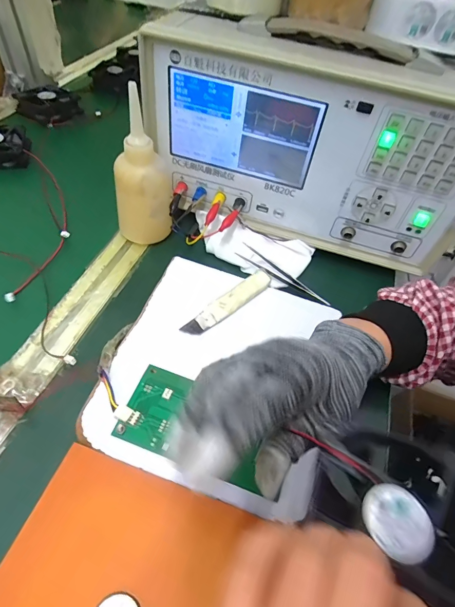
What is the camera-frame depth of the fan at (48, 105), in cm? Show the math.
Edges: (17, 113), (79, 97)
Real size across the line of sight ≈ 10.8 cm
Size in pixels = √((79 − 17)² + (113 − 97)²) = 64 px
Focal length ≈ 350 px
Distance = focal length × real size / size in pixels = 350 × 10.8 / 64 = 59.1 cm
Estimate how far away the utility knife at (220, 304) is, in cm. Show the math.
Edges: (184, 333), (268, 274)
Real size across the line of sight ≈ 10.5 cm
Size in pixels = √((268 − 184)² + (333 − 274)²) = 103 px
Distance = focal length × real size / size in pixels = 350 × 10.5 / 103 = 35.7 cm
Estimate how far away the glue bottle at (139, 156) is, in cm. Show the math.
Edges: (133, 81), (149, 245)
Real size across the line of sight ≈ 18.2 cm
Size in pixels = √((149 − 133)² + (245 − 81)²) = 165 px
Distance = focal length × real size / size in pixels = 350 × 18.2 / 165 = 38.6 cm
